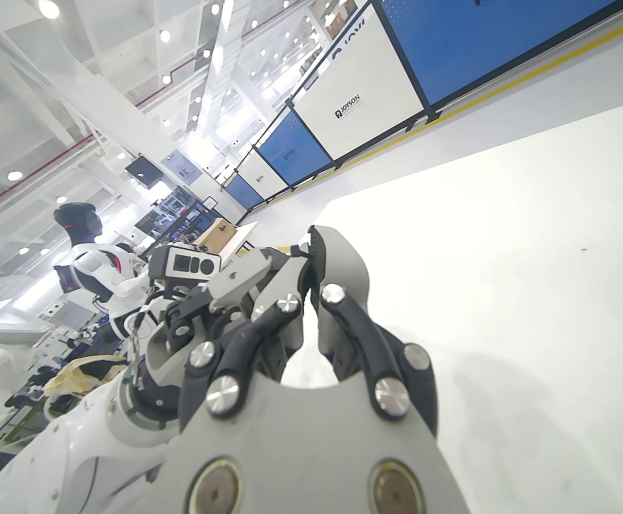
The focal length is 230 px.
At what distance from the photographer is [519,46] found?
1.55m

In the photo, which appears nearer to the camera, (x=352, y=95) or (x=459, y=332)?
(x=459, y=332)

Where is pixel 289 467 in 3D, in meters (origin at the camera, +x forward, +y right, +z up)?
(0.047, -0.006, -0.048)

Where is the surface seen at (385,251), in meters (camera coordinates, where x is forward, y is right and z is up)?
(0.380, 0.121, -0.011)

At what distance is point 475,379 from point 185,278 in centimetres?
28.7

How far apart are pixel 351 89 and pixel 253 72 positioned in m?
3.81

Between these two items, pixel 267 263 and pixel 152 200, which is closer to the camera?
pixel 267 263

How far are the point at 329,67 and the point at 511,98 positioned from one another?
158.5 centimetres

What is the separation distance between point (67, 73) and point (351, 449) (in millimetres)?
5386

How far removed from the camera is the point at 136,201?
4.31 meters

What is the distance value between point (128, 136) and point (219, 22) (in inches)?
108.48

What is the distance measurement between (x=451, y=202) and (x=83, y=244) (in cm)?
179.0

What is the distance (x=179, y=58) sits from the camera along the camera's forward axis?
409.3 centimetres

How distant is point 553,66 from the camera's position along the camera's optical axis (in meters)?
1.43

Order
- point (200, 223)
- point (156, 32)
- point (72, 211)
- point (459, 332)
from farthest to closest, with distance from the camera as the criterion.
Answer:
point (156, 32) → point (200, 223) → point (72, 211) → point (459, 332)

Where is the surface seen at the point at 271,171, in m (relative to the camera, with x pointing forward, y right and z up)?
(3.803, -0.760, 1.280)

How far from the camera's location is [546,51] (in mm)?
1537

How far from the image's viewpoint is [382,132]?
2448mm

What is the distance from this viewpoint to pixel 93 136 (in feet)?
12.72

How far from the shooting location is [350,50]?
201.1 cm

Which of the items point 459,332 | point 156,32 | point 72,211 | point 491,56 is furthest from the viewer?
point 156,32

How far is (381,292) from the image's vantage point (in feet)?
1.06

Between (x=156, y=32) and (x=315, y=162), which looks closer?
(x=315, y=162)
